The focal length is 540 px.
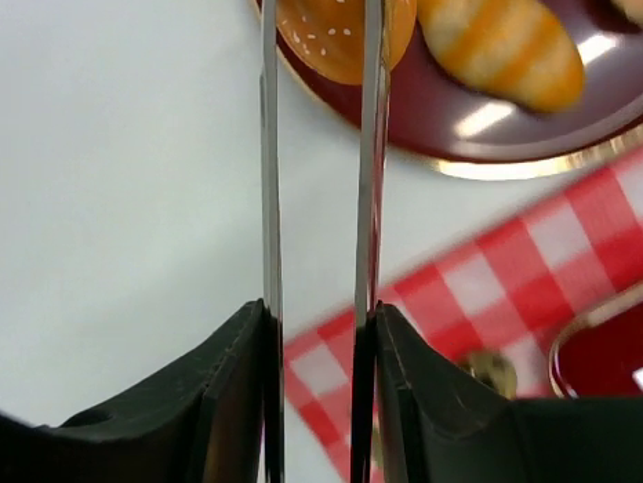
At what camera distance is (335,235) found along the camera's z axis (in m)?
0.347

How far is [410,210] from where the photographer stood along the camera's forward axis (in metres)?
0.336

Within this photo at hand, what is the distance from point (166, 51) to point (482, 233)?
0.230m

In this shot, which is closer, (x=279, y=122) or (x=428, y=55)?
(x=428, y=55)

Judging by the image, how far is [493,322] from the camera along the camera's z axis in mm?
331

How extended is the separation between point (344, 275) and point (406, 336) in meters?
0.237

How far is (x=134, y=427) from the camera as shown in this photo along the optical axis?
0.064 m

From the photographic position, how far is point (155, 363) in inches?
15.09

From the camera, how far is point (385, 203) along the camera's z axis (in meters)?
0.338

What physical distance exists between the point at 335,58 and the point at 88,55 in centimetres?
25.2

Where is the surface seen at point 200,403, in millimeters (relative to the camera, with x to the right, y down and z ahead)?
(-18, 24, 79)

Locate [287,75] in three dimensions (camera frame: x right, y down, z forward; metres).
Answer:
(-0.021, -0.102, 0.335)

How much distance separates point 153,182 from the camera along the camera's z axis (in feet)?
1.195

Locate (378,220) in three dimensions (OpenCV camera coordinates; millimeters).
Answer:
(36, -13, 337)

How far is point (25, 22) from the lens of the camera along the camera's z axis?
1.192 feet

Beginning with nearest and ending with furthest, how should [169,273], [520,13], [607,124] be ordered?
1. [520,13]
2. [607,124]
3. [169,273]

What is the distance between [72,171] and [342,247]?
0.630 ft

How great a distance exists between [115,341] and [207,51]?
8.21 inches

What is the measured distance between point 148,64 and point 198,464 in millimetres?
334

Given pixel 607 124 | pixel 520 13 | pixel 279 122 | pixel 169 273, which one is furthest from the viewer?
pixel 169 273

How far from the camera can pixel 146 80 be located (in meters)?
0.355

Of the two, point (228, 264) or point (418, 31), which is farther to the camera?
point (228, 264)

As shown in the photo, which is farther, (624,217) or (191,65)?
(191,65)
